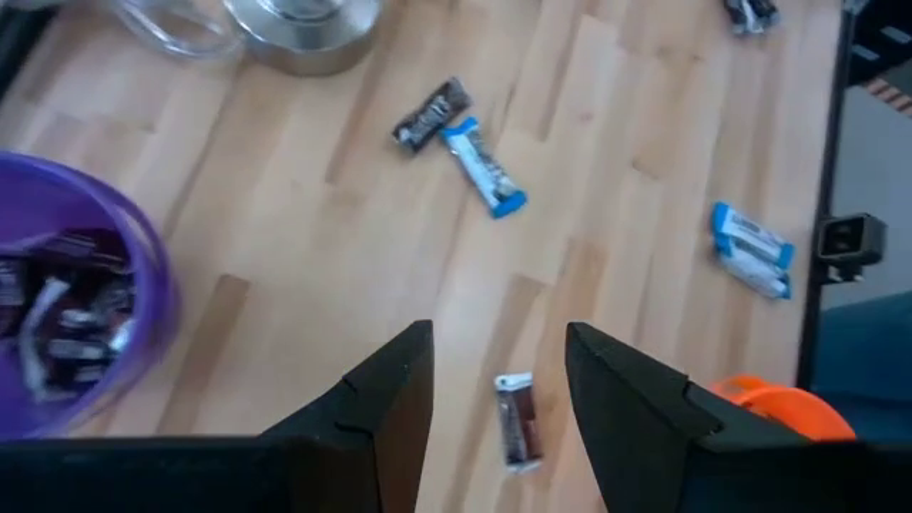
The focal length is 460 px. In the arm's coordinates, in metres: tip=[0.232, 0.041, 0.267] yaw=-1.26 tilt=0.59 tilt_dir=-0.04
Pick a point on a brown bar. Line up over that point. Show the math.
Brown bar: at (519, 419)
Where the gripper would land: (397, 352)
Offset right in the picture: about 0.099 m
Offset up in the picture: about -0.054 m
Picture right, in the arm's axes = (cos(yaw), sin(yaw)) = (cos(-1.26), sin(-1.26)) = (0.306, -0.952)
Picture up, in the arm's axes = (-sin(yaw), cos(yaw)) = (0.952, 0.306)
Move = offset right * picture right + offset up * picture up = 0.099 * (0.306, -0.952) + (-0.054) * (0.952, 0.306) = (-0.021, -0.111) m
New position = tip + move = (0.232, 0.041) + (-0.021, -0.111) = (0.211, -0.070) m
Length of the move = sqrt((-0.021)^2 + (-0.111)^2) = 0.113 m
Lined up before the move (within 0.02 m)? 0.113 >= 0.02, so no
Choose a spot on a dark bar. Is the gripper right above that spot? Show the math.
Dark bar: at (431, 117)
Where the gripper would land: (397, 352)
Offset right in the picture: about 0.021 m
Offset up in the picture: about 0.197 m
Picture right, in the arm's axes = (cos(yaw), sin(yaw)) = (cos(-1.26), sin(-1.26)) = (0.306, -0.952)
Picture up, in the arm's axes = (-sin(yaw), cos(yaw)) = (0.952, 0.306)
Move = offset right * picture right + offset up * picture up = 0.021 * (0.306, -0.952) + 0.197 * (0.952, 0.306) = (0.194, 0.040) m
New position = tip + move = (0.232, 0.041) + (0.194, 0.040) = (0.426, 0.081) m
Length of the move = sqrt(0.194^2 + 0.040^2) = 0.198 m
Lined up (within 0.02 m)? 0.198 >= 0.02, so no
